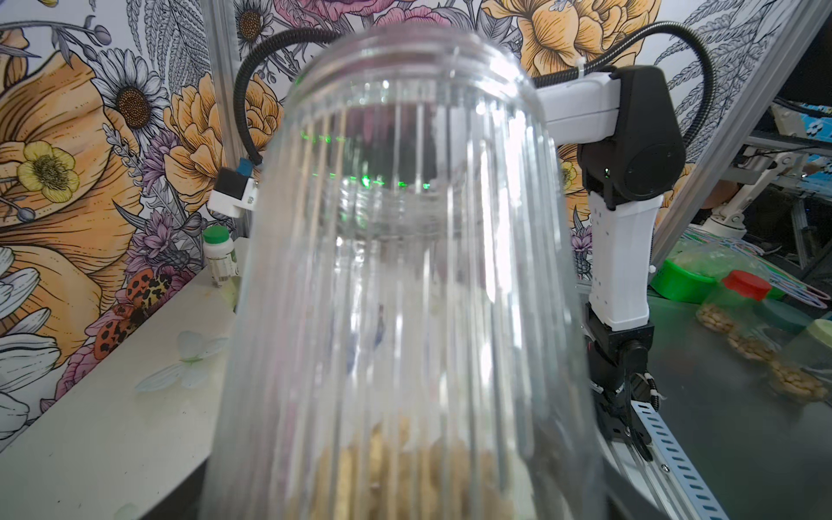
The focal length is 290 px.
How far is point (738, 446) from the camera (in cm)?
45.5
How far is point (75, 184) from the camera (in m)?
0.369
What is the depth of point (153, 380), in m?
0.412
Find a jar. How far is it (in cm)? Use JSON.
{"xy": [723, 313], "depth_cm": 64.8}
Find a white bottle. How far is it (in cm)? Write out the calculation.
Location: (218, 244)
Endpoints: (211, 226), (228, 279)
Apparent size = sqrt((228 - 211)^2 + (279 - 226)^2) = 56 px
Physical size ≈ 10.0 cm
Depth = focal length * physical size / apparent size = 290 * 10.0 / 56 = 51.8 cm
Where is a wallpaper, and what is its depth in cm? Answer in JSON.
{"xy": [114, 157], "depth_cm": 41.1}
